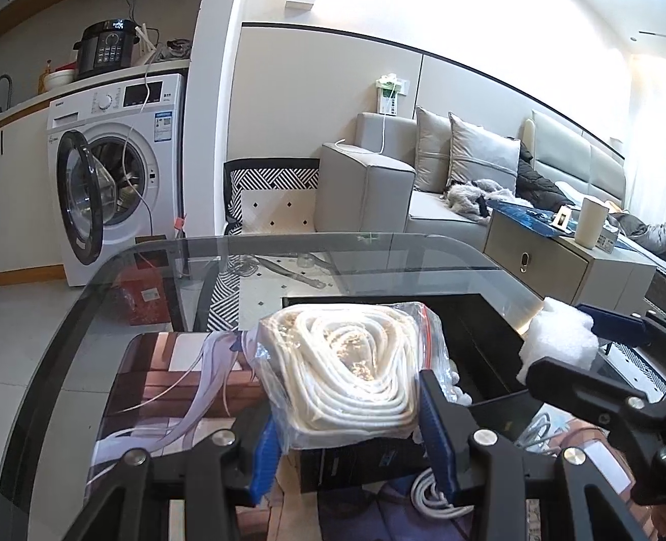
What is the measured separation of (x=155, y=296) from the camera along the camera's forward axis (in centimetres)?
34.1

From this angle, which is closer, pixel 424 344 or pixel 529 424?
pixel 424 344

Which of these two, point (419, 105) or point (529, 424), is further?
point (419, 105)

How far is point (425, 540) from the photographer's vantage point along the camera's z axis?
129 mm

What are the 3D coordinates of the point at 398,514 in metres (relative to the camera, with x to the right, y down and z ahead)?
(0.038, 0.151, 0.148)

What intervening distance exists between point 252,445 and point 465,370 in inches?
9.69

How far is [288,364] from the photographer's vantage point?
104 mm

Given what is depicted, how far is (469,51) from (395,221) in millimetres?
1478

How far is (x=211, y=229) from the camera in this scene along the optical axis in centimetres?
119.1

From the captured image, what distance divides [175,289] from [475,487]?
0.385 metres

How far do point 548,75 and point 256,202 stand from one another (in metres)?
2.407

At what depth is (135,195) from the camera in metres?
0.996

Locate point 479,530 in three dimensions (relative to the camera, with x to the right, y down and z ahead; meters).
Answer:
(0.028, 0.051, 0.040)

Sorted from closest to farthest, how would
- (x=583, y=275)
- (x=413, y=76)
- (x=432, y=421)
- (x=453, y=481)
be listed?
1. (x=453, y=481)
2. (x=432, y=421)
3. (x=583, y=275)
4. (x=413, y=76)

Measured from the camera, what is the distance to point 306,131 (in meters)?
1.580

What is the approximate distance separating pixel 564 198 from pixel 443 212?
0.860 metres

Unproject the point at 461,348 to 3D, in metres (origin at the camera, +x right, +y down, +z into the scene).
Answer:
(0.122, 0.073, 0.271)

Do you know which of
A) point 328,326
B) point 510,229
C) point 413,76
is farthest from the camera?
point 413,76

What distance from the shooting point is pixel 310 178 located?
169.8 centimetres

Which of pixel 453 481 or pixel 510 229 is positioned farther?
pixel 510 229

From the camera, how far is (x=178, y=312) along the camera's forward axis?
319mm

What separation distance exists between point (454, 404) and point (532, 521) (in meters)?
0.133

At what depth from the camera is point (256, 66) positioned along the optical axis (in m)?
1.343
